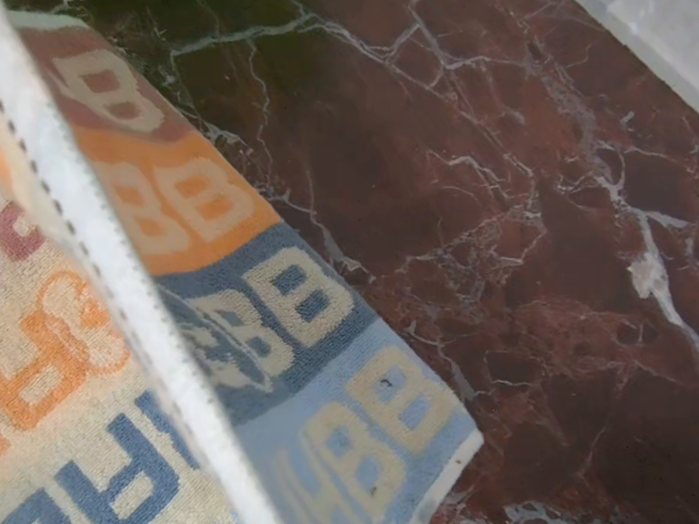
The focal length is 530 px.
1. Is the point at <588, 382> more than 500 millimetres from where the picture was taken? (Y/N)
N
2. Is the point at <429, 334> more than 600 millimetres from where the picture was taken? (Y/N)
N
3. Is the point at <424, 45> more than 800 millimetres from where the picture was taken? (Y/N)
N
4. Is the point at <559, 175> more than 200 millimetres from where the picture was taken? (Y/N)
Y
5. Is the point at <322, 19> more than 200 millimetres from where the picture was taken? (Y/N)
Y
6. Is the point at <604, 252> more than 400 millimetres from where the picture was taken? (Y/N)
N
